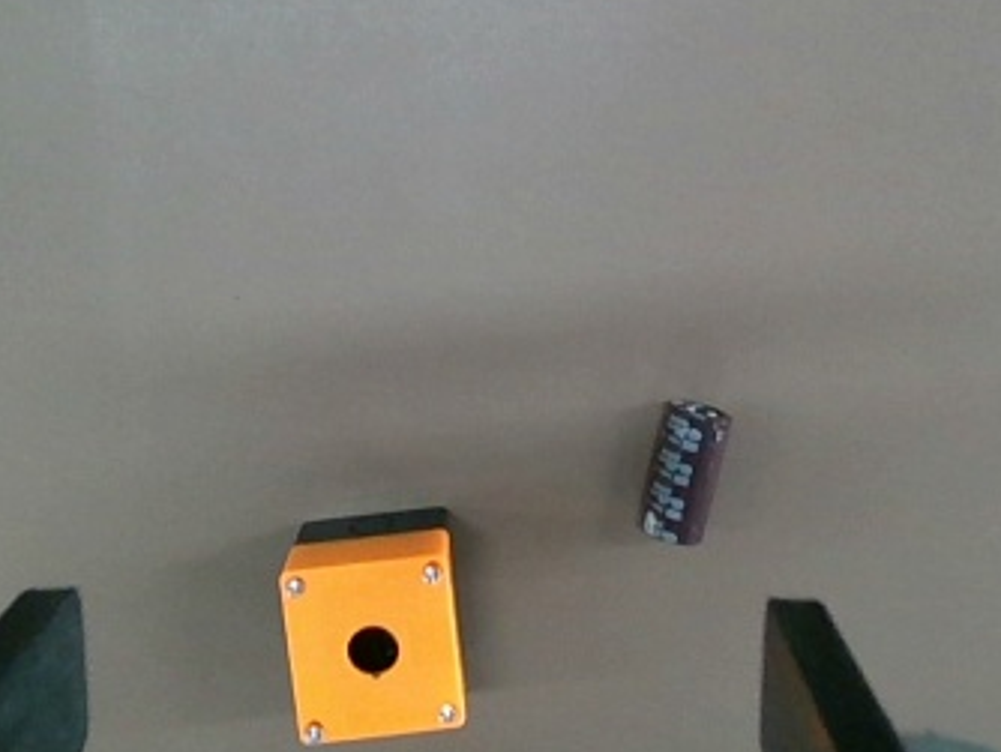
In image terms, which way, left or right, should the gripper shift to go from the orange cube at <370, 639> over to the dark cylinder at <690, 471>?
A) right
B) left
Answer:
A
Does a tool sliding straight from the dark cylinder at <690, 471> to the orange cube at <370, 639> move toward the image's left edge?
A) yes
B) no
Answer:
A
